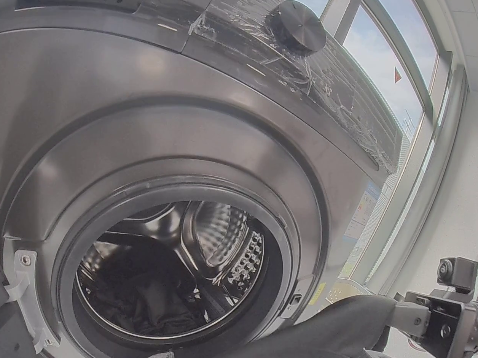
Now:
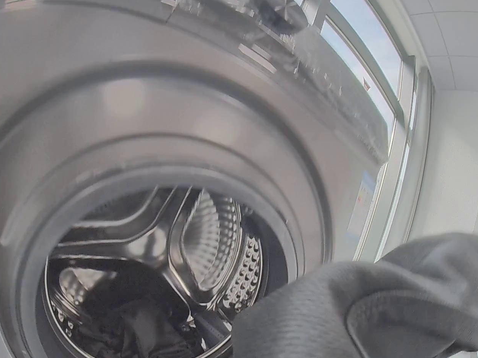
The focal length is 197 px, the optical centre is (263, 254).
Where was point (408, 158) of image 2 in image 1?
[432, 153]
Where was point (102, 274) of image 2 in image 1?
[118, 246]
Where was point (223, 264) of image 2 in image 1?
[231, 246]
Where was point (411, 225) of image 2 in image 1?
[426, 220]
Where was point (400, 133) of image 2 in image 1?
[426, 128]
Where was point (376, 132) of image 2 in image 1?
[386, 145]
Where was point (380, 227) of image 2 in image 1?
[392, 220]
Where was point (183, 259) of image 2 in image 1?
[193, 238]
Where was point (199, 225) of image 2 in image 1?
[211, 211]
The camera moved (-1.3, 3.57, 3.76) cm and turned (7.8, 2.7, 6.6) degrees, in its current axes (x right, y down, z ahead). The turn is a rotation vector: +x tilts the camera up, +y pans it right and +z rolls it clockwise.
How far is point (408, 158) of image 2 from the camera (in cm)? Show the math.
Match in image 1: (432, 153)
Lens distortion: too large to triangulate
Estimated depth ≈ 168.3 cm
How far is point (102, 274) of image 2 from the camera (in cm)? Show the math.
Match in image 1: (118, 246)
Lens distortion: too large to triangulate
Estimated depth ≈ 35.7 cm
